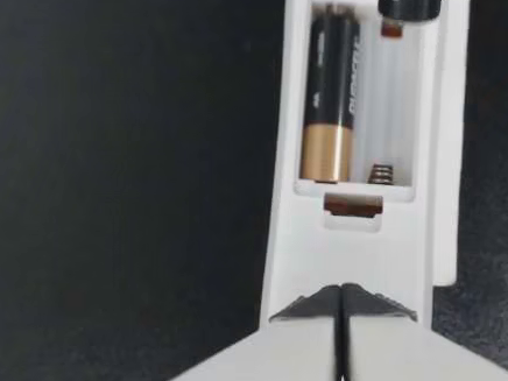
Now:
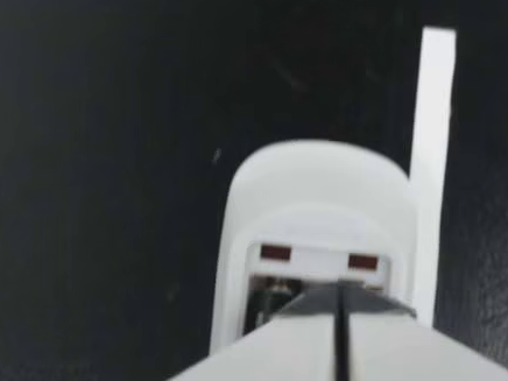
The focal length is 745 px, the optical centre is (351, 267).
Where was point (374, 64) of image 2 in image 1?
out of view
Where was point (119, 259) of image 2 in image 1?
[202, 14]
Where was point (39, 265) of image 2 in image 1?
[136, 21]
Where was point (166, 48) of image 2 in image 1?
out of view
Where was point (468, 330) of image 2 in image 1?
[496, 62]
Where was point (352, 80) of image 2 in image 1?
out of view
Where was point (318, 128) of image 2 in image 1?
out of view
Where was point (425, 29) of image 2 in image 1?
out of view
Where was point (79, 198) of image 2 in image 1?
out of view
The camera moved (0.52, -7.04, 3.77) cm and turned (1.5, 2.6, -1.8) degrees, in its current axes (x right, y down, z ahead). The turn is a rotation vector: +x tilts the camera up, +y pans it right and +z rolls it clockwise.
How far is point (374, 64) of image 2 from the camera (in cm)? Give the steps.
In image 1: out of view, so can't triangulate
Estimated depth ≈ 19.6 cm
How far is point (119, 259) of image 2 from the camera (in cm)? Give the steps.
In image 1: (202, 14)
Lens distortion: small
Corrected for the turn = (202, 14) rotated by (-1.5, -2.6, 1.8) degrees = (176, 28)
Shift in y = 28 − 259 = -231 px
Pixels from centre = 28 − 267 = -239 px
Depth = (focal length × move down − pixels from centre × move ahead) / shift = (745 × (-7.04) − (-239) × 3.77) / (-231) = (-5244.8 − (-901.03)) / (-231) = -4343.77 / (-231) = 18.8 cm
